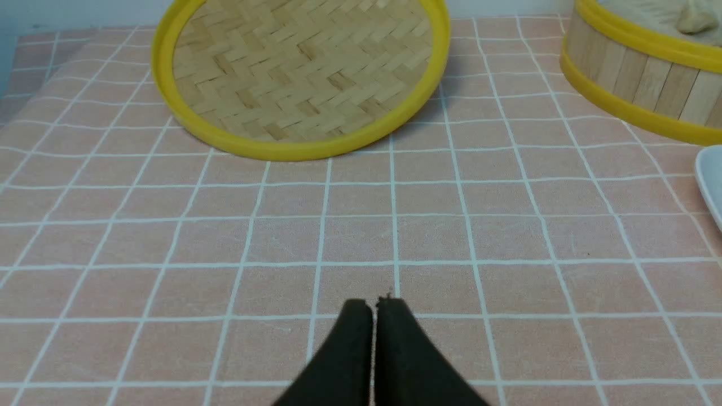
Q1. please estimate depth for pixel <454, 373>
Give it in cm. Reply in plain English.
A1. From the viewpoint of this photo, pixel <454, 373> is 8.4 cm away.

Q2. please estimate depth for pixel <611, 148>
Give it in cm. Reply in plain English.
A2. From the viewpoint of this photo, pixel <611, 148> is 39.5 cm away.

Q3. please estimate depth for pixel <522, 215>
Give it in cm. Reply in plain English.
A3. From the viewpoint of this photo, pixel <522, 215> is 34.2 cm away.

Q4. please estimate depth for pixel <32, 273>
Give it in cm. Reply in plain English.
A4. From the viewpoint of this photo, pixel <32, 273> is 31.5 cm away.

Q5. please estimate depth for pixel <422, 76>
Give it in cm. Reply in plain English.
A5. From the viewpoint of this photo, pixel <422, 76> is 42.5 cm away.

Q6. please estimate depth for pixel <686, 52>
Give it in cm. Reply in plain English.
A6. From the viewpoint of this photo, pixel <686, 52> is 36.5 cm away.

